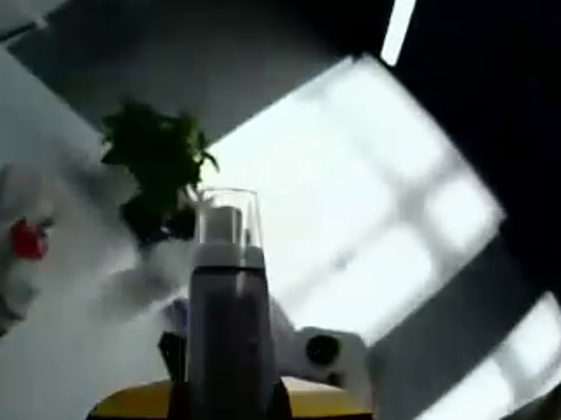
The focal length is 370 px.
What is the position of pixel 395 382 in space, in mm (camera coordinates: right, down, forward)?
(780, 1087, 2109)

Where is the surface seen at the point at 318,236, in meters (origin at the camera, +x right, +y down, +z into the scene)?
(0.254, 0.175, 2.410)

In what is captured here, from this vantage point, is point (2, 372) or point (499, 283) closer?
point (2, 372)

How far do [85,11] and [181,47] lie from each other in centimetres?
108.3

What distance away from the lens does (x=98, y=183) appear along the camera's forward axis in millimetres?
1061

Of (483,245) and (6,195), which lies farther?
(483,245)

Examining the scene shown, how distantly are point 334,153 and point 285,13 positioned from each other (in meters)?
1.330

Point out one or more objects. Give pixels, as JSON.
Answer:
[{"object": "dark clear-capped bottle", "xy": [226, 353]}]

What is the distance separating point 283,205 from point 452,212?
1.198 meters

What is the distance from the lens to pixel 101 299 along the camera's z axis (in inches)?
23.41

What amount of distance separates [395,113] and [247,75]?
1.158 metres

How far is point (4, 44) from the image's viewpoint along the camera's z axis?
3.456 ft

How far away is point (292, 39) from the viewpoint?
9.123 feet

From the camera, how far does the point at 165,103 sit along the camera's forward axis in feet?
8.647

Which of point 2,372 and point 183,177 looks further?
point 183,177

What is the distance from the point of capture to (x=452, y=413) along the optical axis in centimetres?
201.2

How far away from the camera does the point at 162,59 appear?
2.668 metres

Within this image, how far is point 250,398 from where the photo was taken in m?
0.094
